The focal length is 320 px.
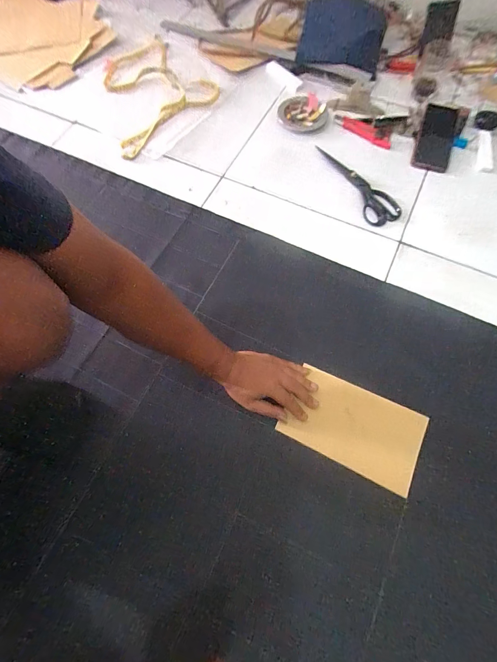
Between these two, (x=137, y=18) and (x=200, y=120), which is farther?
(x=137, y=18)

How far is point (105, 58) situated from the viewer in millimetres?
828

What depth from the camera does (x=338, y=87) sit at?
2.613ft

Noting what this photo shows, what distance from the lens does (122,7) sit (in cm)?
93.7

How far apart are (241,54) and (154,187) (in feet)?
1.595

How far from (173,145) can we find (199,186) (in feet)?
0.516

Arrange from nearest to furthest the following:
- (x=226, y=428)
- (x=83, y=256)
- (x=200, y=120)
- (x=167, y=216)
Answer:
(x=83, y=256) → (x=226, y=428) → (x=167, y=216) → (x=200, y=120)

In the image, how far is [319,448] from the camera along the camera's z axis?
49.9 centimetres

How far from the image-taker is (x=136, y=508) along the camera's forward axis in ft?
1.413

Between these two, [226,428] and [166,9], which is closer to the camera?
[226,428]

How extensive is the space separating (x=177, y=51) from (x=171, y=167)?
0.416 meters

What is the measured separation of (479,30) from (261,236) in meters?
0.888

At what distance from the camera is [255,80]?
827 mm

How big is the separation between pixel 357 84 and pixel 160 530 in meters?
1.002

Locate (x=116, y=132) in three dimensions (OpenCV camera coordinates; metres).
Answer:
(-0.300, -0.451, 0.730)

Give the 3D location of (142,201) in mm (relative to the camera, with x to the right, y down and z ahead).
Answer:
(-223, -271, 675)

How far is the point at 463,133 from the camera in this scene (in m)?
0.739

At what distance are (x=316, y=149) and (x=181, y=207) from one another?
1.079 feet

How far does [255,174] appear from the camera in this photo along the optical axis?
716 mm

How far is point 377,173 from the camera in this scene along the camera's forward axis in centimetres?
68.7

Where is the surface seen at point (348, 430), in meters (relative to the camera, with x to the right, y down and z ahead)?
(0.156, 0.156, 0.502)

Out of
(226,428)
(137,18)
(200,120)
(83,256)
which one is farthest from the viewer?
(137,18)

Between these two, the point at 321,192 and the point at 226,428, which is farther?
the point at 321,192
